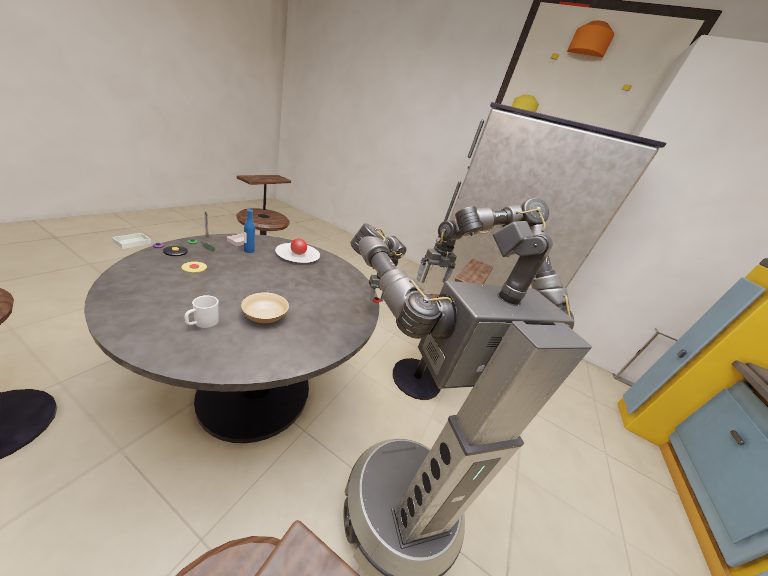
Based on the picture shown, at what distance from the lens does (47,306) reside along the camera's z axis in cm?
192.8

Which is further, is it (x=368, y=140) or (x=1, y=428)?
(x=368, y=140)

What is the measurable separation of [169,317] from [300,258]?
29.78 inches

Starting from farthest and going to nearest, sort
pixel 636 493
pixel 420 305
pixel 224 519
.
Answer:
pixel 636 493
pixel 224 519
pixel 420 305

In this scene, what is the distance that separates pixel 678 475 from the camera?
78.10 inches

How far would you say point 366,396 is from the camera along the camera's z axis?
1.959m

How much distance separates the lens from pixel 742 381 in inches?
73.36

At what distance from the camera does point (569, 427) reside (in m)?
2.188

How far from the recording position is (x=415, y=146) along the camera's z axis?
11.987ft

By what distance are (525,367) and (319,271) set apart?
1223mm

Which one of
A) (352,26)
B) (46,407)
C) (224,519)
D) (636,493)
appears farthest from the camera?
(352,26)

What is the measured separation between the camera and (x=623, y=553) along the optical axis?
151.6cm

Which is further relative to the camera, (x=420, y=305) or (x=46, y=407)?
(x=46, y=407)

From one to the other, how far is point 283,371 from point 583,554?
1829 mm

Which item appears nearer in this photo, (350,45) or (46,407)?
(46,407)

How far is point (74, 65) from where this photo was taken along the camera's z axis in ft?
8.301

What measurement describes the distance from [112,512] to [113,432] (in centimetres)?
38.8

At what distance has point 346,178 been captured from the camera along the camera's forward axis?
4287mm

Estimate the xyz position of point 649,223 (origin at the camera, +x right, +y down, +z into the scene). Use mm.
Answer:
(2299, -559, 2444)

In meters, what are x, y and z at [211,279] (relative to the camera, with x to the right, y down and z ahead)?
(-0.797, -0.039, 1.303)

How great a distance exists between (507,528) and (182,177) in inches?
188.41

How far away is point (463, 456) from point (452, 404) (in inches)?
54.06

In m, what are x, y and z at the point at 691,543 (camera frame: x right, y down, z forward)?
(1.803, 1.498, 1.655)
